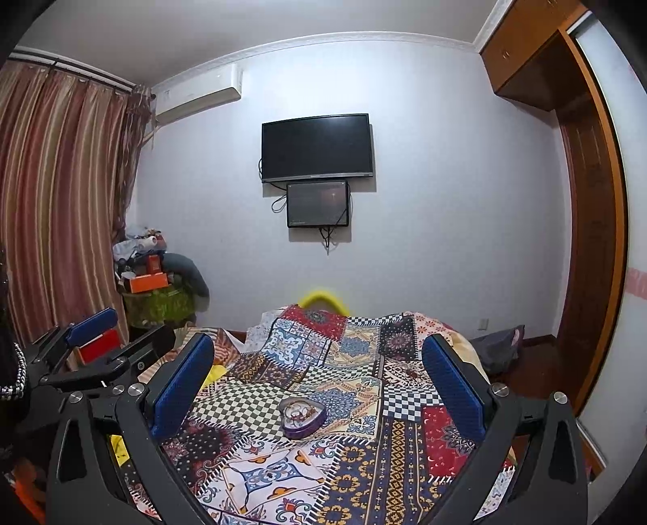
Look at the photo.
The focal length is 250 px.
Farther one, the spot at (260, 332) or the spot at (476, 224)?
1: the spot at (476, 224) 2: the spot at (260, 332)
1
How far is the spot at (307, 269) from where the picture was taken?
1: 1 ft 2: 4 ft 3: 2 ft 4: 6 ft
4
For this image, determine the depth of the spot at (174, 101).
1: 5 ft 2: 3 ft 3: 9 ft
1
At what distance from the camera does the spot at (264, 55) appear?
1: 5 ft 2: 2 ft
1
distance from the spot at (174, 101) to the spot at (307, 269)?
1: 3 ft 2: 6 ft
2
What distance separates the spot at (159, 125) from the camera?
6 ft.
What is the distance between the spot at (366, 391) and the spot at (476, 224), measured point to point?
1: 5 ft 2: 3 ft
1
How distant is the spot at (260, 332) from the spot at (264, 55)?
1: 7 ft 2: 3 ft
1
